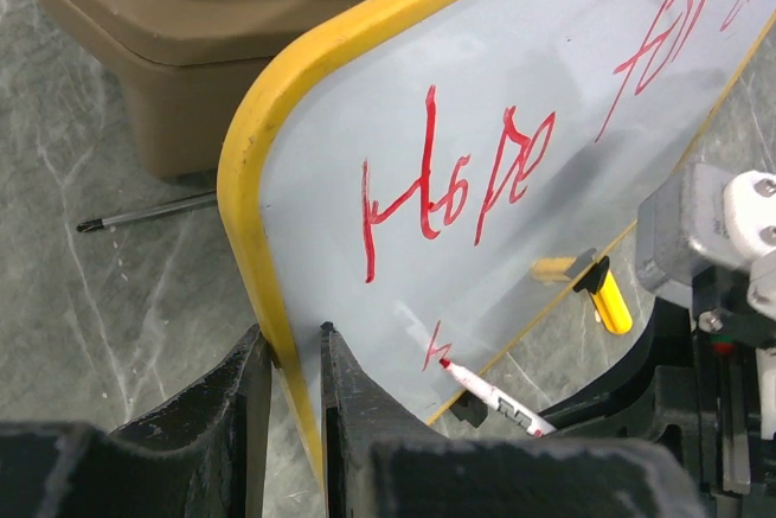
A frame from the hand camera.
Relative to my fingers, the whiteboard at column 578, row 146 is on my right.
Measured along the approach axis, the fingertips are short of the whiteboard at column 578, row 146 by 0.081m.
